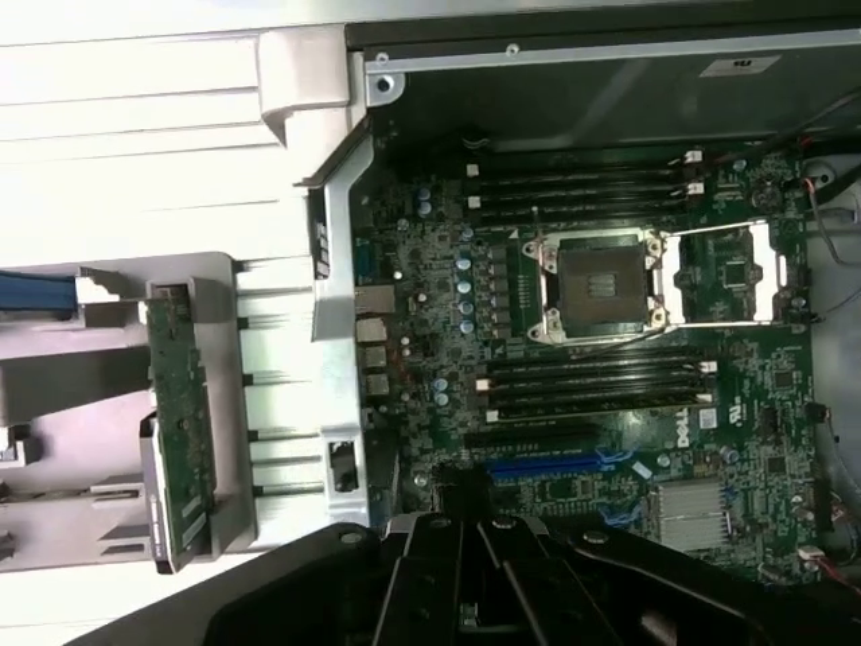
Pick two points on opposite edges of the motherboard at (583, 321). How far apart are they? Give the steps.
Real size: about 24.6 cm
Opposite edges: (578, 151), (589, 515)
Size in the image = sqrt((589 - 578)^2 + (515 - 151)^2) = 364 px
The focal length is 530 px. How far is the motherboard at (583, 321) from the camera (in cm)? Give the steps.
Depth = focal length * real size / size in the image = 530 * 24.6 / 364 = 35.8 cm
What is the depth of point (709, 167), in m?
0.343
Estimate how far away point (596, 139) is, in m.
0.338
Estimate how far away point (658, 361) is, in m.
0.355
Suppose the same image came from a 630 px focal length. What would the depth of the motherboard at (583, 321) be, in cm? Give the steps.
Depth = focal length * real size / size in the image = 630 * 24.6 / 364 = 42.6 cm
